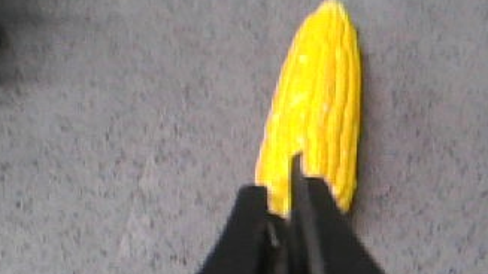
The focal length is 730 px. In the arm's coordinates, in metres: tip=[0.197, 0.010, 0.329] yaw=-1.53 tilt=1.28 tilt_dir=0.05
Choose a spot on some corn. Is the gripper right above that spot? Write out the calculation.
Corn: at (317, 100)
Spot straight below the gripper: below the picture
Gap right in the picture ≈ 0.011 m
Gap up in the picture ≈ 0.216 m
Picture right, in the arm's axes = (cos(yaw), sin(yaw)) = (cos(-1.53), sin(-1.53)) = (0.041, -0.999)
Picture up, in the arm's axes = (-sin(yaw), cos(yaw)) = (0.999, 0.041)
Move = gap right × picture right + gap up × picture up = 0.011 × (0.041, -0.999) + 0.216 × (0.999, 0.041) = (0.216, -0.002) m
Target = tip + move = (0.197, 0.010) + (0.216, -0.002) = (0.413, 0.008) m
Distance to move = √(0.216² + (-0.002)²) = 0.216 m
Lined up (within 0.02 m)? 0.216 ≥ 0.02, so no
